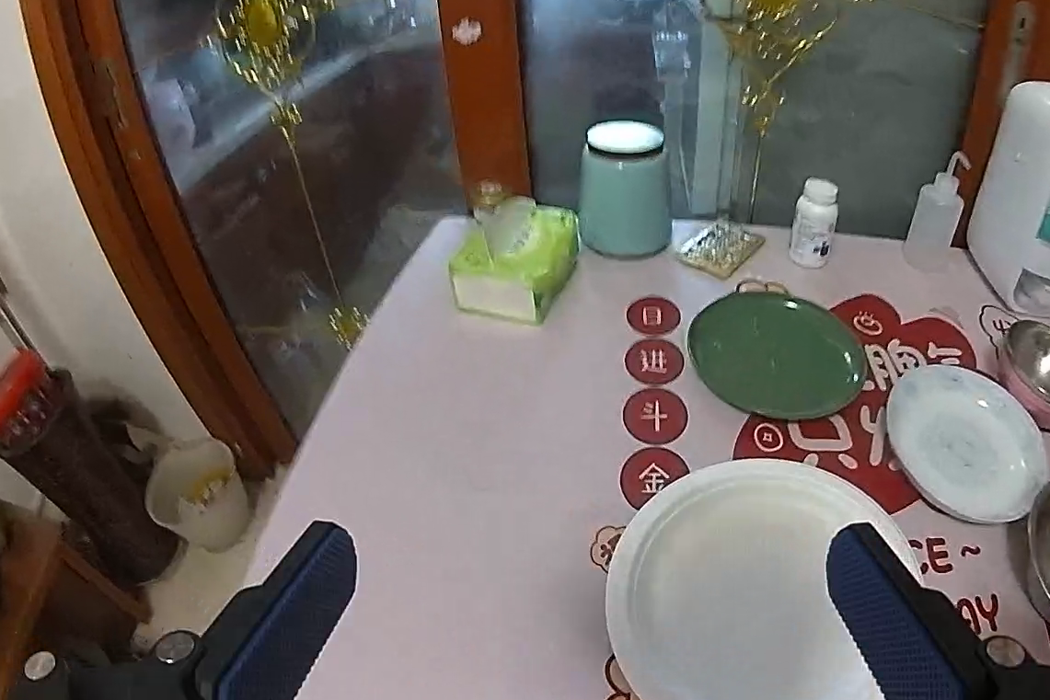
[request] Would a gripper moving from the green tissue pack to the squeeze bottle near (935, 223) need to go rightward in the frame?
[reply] Yes
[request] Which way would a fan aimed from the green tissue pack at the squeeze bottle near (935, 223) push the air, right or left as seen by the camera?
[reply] Right
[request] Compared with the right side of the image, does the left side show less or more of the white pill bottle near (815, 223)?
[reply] Less
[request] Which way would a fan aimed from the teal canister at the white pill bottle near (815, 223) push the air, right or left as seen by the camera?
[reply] Right
